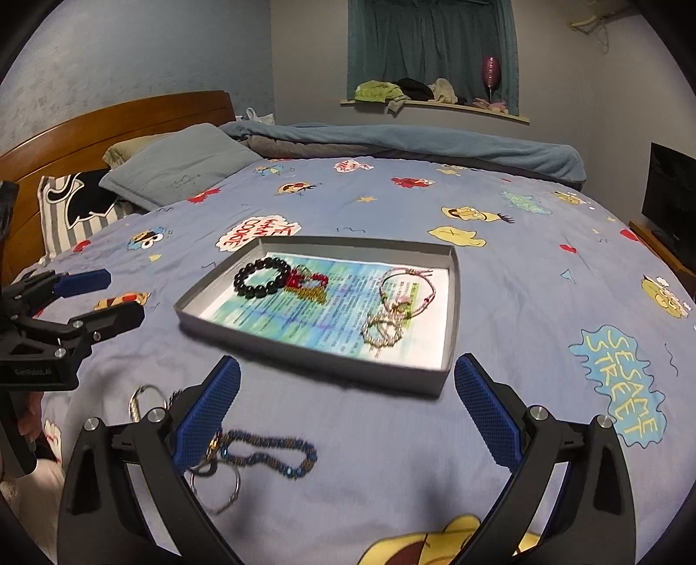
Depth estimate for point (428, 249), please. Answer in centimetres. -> Around 32.6 centimetres.
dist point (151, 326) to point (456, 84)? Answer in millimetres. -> Around 3004 millimetres.
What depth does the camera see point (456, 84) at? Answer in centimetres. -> Around 195.4 centimetres.
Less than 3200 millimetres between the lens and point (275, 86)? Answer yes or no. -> Yes.
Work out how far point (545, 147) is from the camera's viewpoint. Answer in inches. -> Around 32.0 inches.
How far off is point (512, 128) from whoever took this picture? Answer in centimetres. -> Around 161.4 centimetres.
